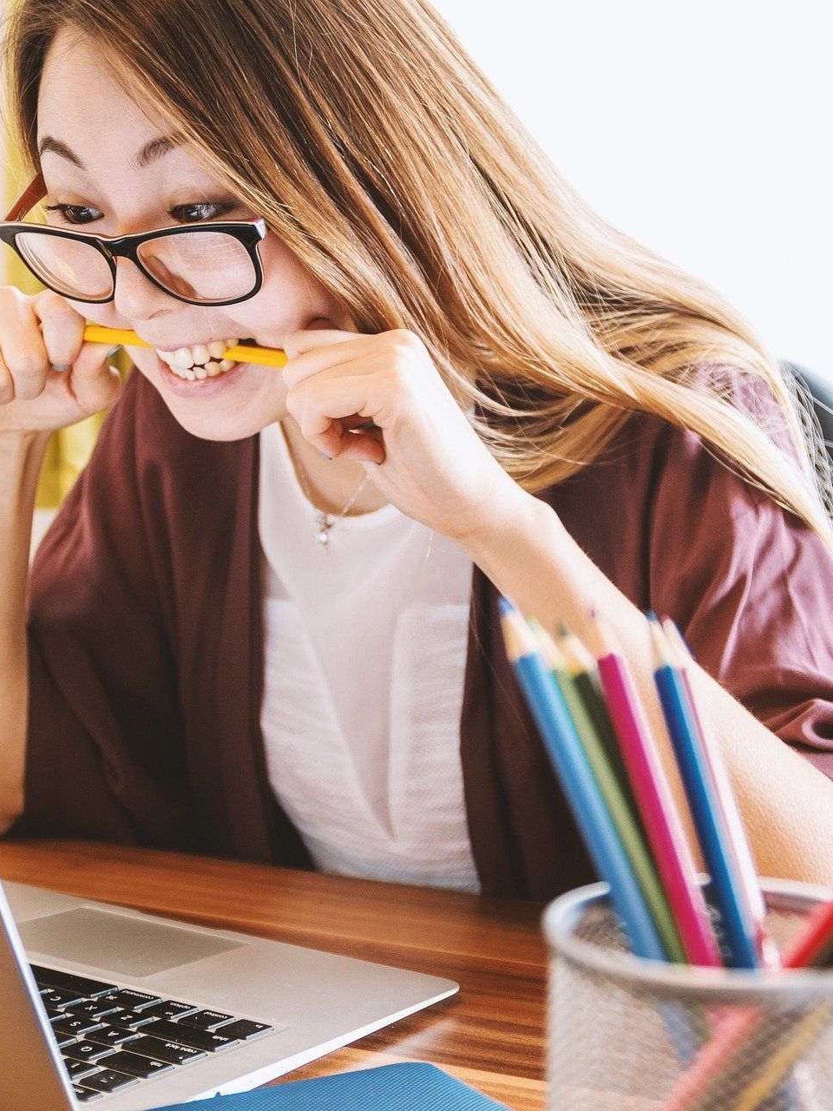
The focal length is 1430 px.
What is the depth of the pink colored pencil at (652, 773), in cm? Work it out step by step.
Edge pixels: (597, 616), (708, 966)
Actual size across the line of sight ≈ 8.6 cm
Apparent size = √((708 − 597)² + (966 − 616)²) = 367 px
Distance from the camera = focal length × actual size / apparent size = 1430 × 8.6 / 367 = 33.5 cm
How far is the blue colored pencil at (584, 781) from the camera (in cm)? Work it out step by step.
Edge pixels: (505, 599), (650, 959)
Actual size across the line of sight ≈ 9.2 cm
Apparent size = √((650 − 505)² + (959 − 599)²) = 388 px
Distance from the camera = focal length × actual size / apparent size = 1430 × 9.2 / 388 = 33.9 cm
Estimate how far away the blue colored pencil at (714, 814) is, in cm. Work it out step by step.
Edge pixels: (666, 619), (754, 968)
Actual size across the line of sight ≈ 9.1 cm
Apparent size = √((754 − 666)² + (968 − 619)²) = 360 px
Distance from the camera = focal length × actual size / apparent size = 1430 × 9.1 / 360 = 36.1 cm
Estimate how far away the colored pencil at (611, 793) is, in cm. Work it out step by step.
Edge pixels: (542, 628), (678, 963)
Actual size across the line of sight ≈ 8.7 cm
Apparent size = √((678 − 542)² + (963 − 628)²) = 362 px
Distance from the camera = focal length × actual size / apparent size = 1430 × 8.7 / 362 = 34.4 cm
